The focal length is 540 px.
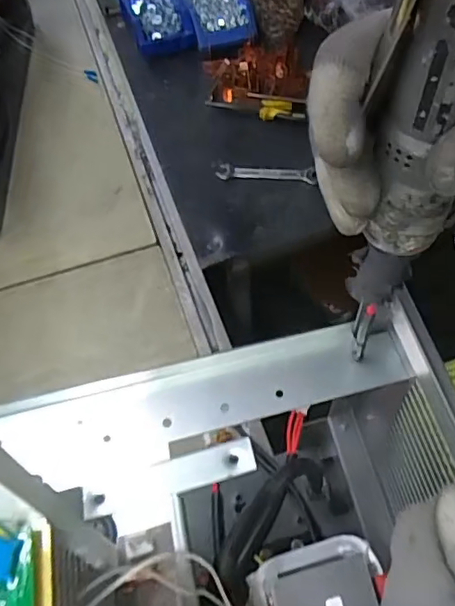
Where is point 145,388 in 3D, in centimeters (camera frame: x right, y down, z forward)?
(-4.9, 5.0, 35.2)

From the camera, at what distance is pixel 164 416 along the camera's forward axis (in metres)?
0.35

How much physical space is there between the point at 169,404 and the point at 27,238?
1.663ft

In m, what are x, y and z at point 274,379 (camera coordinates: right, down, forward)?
(0.031, 0.048, 0.358)

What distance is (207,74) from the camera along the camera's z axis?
0.91 metres

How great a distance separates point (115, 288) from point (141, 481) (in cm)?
41.1

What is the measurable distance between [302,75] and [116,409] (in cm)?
73.6

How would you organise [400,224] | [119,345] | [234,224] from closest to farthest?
[400,224] → [119,345] → [234,224]

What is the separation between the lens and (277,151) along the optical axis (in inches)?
31.63

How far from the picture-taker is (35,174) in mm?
837

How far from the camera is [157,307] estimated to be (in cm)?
70.0

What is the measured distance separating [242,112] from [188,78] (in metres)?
0.12

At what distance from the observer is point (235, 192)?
78.8 centimetres

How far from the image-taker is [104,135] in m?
0.89

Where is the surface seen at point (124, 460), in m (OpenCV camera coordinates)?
(-0.058, 0.088, 0.338)

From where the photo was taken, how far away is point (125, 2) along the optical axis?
91.6 cm

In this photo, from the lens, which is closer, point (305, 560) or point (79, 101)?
point (305, 560)

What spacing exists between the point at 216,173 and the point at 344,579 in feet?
1.88

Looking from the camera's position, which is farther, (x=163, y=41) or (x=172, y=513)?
(x=163, y=41)

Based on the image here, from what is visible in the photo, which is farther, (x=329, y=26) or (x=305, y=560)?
(x=329, y=26)

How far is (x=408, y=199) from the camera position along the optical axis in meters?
0.22

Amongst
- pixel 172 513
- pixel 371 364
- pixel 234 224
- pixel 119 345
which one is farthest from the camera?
pixel 234 224

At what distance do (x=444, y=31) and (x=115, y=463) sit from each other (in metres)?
0.28
